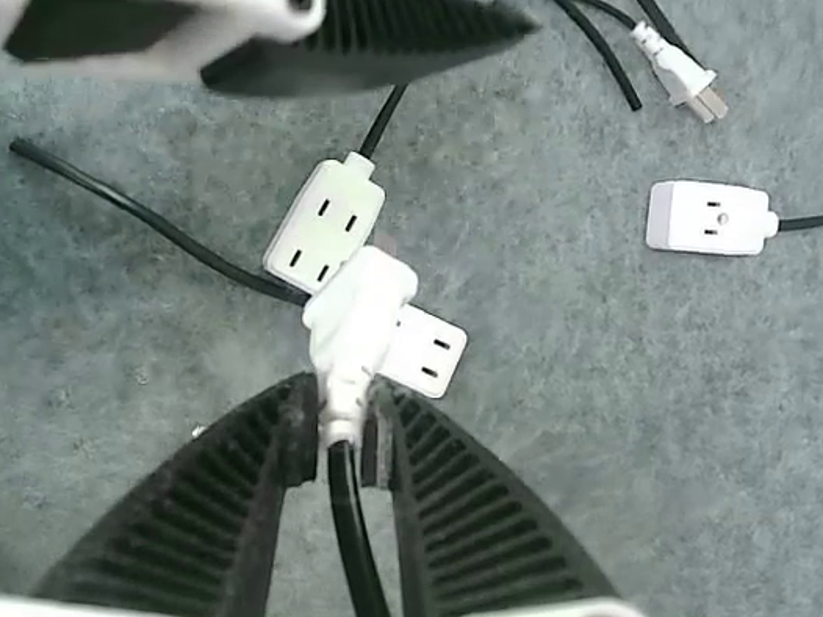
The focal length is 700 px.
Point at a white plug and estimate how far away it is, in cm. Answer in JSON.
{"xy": [698, 218], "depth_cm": 30.3}
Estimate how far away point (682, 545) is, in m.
0.335
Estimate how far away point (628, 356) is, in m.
0.321
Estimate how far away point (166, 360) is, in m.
0.274
